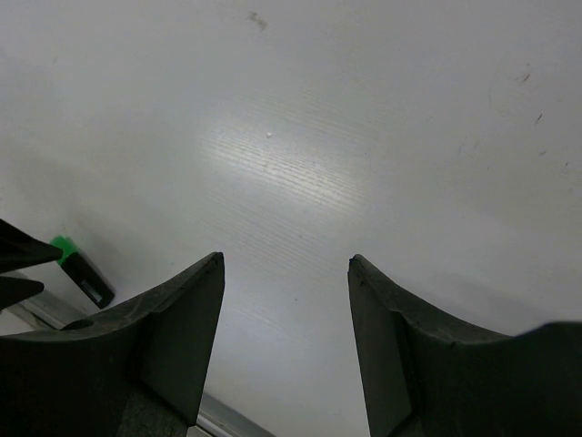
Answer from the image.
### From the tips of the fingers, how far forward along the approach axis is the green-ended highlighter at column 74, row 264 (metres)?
0.142

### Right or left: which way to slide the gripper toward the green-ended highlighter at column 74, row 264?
left

